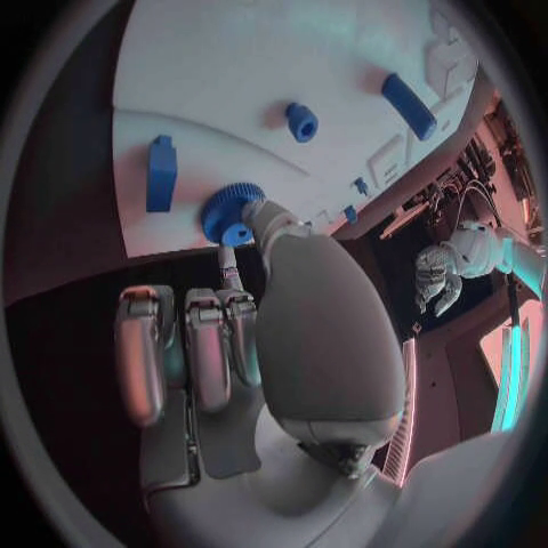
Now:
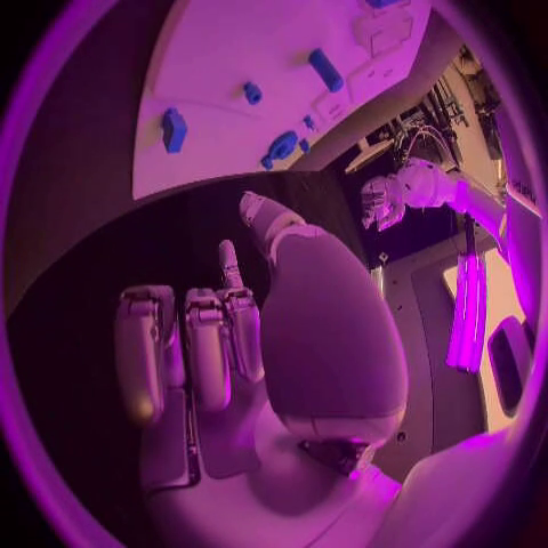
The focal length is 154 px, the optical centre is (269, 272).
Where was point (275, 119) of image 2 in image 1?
[324, 178]
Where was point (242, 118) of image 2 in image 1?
[281, 170]
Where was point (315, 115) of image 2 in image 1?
[369, 178]
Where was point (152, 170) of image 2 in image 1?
[148, 228]
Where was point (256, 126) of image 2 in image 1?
[299, 185]
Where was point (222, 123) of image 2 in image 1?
[250, 174]
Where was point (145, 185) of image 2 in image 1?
[142, 245]
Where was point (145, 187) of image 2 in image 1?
[143, 247]
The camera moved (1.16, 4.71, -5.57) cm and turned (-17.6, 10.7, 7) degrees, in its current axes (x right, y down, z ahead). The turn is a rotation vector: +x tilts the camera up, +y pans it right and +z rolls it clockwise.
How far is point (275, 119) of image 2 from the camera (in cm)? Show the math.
Match in image 1: (324, 178)
Lens distortion: too large to triangulate
Depth by eye ≈ 17.5 cm
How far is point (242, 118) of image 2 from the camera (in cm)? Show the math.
Match in image 1: (281, 170)
Lens distortion: too large to triangulate
Depth by eye ≈ 14.1 cm
